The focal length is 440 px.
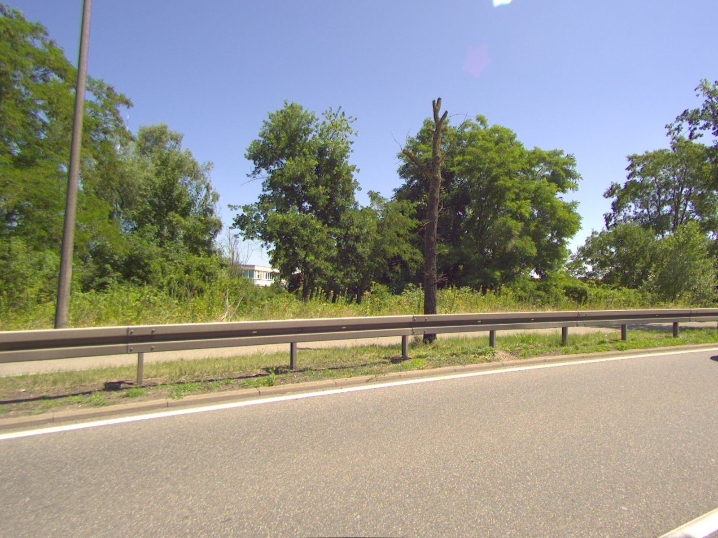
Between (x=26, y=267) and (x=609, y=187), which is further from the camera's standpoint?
(x=609, y=187)

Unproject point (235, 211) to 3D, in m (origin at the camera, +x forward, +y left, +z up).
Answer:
(19.23, 5.40, 2.42)

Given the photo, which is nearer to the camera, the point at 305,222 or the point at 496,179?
the point at 305,222

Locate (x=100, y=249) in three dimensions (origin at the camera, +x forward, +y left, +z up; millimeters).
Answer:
(18801, 11030, 802)

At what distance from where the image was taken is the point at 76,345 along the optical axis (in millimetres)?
4697

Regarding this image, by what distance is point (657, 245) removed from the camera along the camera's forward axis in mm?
24838

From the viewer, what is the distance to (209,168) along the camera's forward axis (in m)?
28.2

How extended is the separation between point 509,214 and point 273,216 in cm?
1411

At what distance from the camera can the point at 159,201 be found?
21941 millimetres

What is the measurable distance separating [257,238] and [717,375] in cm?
1633

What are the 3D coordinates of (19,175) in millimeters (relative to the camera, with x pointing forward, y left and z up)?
(15180, 11699, 3121)

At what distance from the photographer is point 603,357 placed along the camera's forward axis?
311 inches

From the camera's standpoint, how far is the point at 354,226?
69.6 feet

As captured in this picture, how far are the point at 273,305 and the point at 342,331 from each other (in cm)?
855

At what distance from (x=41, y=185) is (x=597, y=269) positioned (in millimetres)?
34112

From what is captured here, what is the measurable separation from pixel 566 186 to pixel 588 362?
76.5ft

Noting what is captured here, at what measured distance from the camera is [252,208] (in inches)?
764

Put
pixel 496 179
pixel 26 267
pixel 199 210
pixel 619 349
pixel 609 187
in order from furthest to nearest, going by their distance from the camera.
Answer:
pixel 609 187 > pixel 199 210 > pixel 496 179 > pixel 26 267 > pixel 619 349

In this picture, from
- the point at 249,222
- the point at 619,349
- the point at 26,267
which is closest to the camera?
the point at 619,349

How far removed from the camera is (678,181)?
36.0 metres

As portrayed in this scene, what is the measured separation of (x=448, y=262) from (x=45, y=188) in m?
17.8

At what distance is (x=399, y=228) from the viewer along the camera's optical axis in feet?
79.5

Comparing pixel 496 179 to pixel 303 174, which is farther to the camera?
pixel 496 179
